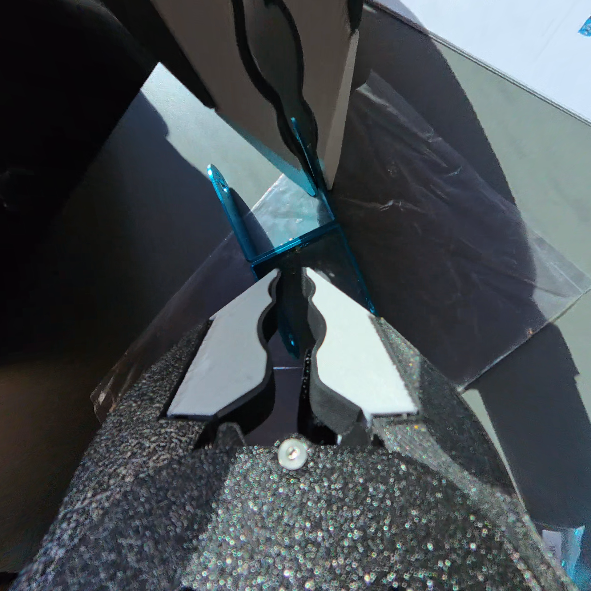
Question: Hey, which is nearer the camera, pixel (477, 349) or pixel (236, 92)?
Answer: pixel (236, 92)

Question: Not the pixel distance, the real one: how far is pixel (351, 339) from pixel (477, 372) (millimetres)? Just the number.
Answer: 124

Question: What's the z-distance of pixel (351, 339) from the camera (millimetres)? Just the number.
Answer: 85

